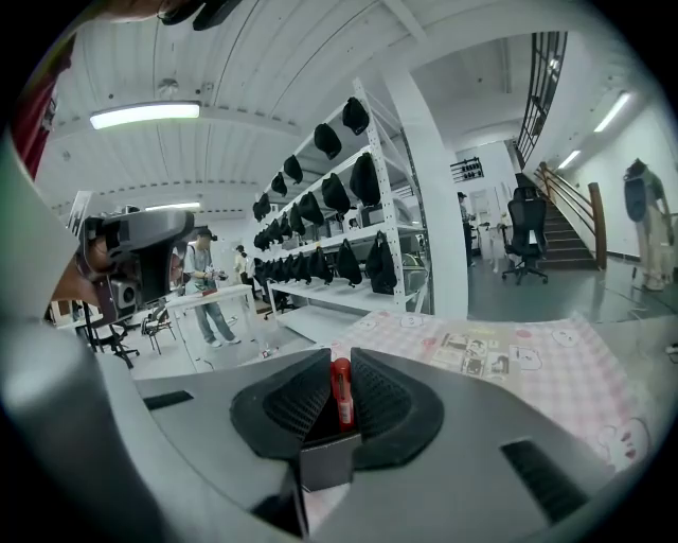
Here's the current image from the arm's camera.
I'd like the distance from the camera to the spot at pixel (x=435, y=293).
[A] 1.6 meters [B] 1.0 meters [C] 3.7 meters [D] 2.4 meters
[B] 1.0 meters
what depth is the spot at pixel (x=266, y=274) at
[A] 0.3 meters [B] 1.0 meters [C] 0.5 meters [D] 2.0 meters
[D] 2.0 meters
In this image, is the spot at pixel (x=271, y=141) over 4 meters away from the camera?
[A] Yes [B] No
[B] No
What's the z-distance of the spot at pixel (x=280, y=277) from the camera?
[A] 1.0 meters [B] 1.7 meters
[B] 1.7 meters
